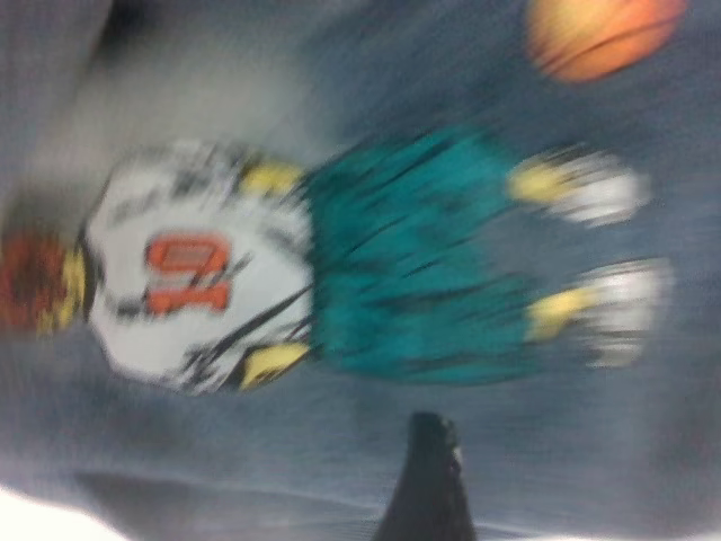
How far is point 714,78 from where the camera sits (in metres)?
0.17

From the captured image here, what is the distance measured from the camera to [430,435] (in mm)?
114

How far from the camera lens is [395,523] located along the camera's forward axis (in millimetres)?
89

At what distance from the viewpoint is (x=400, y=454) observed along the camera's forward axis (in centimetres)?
19.4
